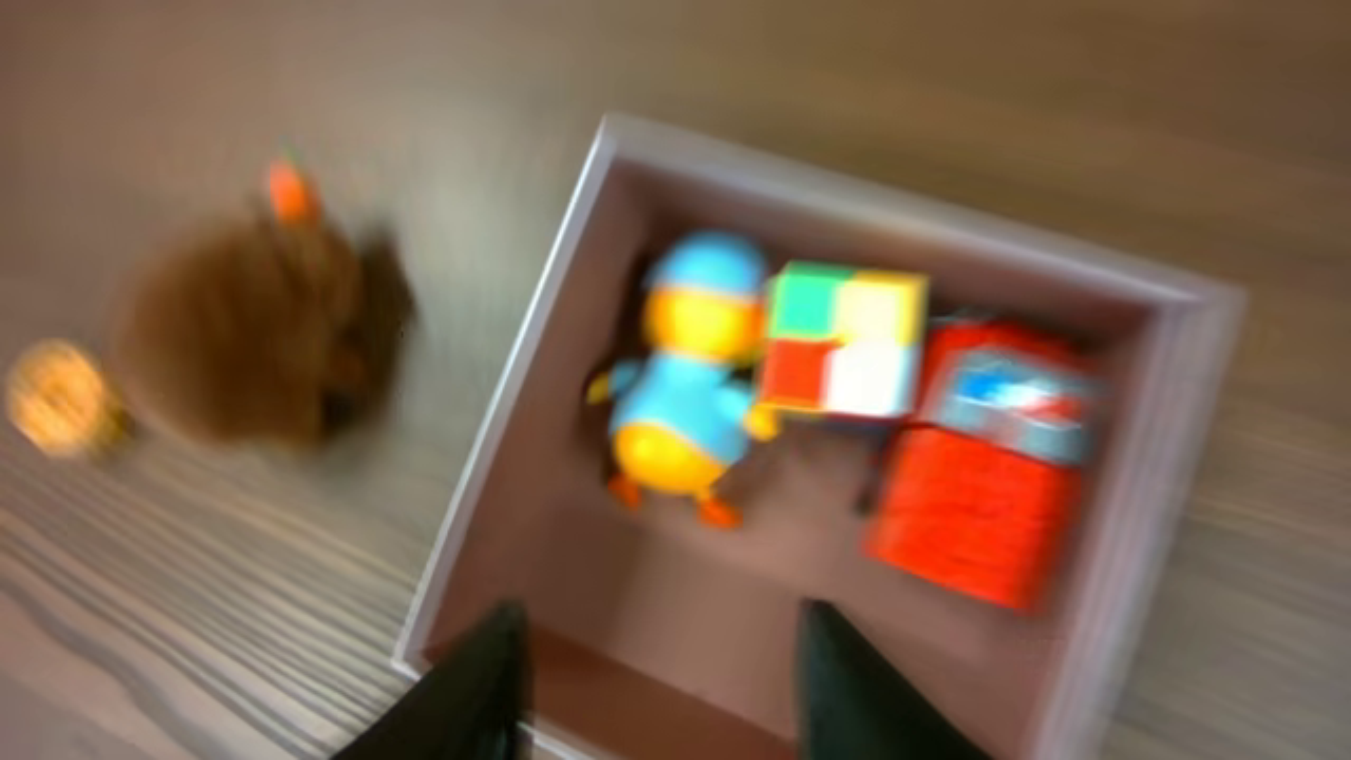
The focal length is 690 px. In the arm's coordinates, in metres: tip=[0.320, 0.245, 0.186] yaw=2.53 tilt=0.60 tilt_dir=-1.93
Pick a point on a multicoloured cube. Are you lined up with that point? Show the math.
Multicoloured cube: at (847, 313)
Going straight down, the gripper lands at: (750, 530)
Error right in the picture ≈ 0.039 m
Error up in the picture ≈ 0.081 m
Picture right, in the arm's axes = (cos(yaw), sin(yaw)) = (cos(2.53), sin(2.53)) = (-0.819, 0.574)
Picture up, in the arm's axes = (-sin(yaw), cos(yaw)) = (-0.574, -0.819)
Move = error right × picture right + error up × picture up = 0.039 × (-0.819, 0.574) + 0.081 × (-0.574, -0.819) = (-0.078, -0.044) m
New position = tip + move = (0.320, 0.245) + (-0.078, -0.044) = (0.242, 0.201) m
Length of the move = √((-0.078)² + (-0.044)²) = 0.090 m
Lined up (within 0.02 m)? 0.090 ≥ 0.02, so no
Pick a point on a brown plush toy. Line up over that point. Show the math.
Brown plush toy: at (233, 357)
Going straight down, the gripper lands at: (750, 530)
Error right in the picture ≈ -0.207 m
Error up in the picture ≈ 0.069 m
Picture right, in the arm's axes = (cos(yaw), sin(yaw)) = (cos(2.53), sin(2.53)) = (-0.819, 0.574)
Picture up, in the arm's axes = (-sin(yaw), cos(yaw)) = (-0.574, -0.819)
Move = error right × picture right + error up × picture up = -0.207 × (-0.819, 0.574) + 0.069 × (-0.574, -0.819) = (0.130, -0.175) m
New position = tip + move = (0.320, 0.245) + (0.130, -0.175) = (0.450, 0.070) m
Length of the move = √(0.130² + (-0.175)²) = 0.218 m
Already lined up (within 0.02 m)? 0.218 ≥ 0.02, so no
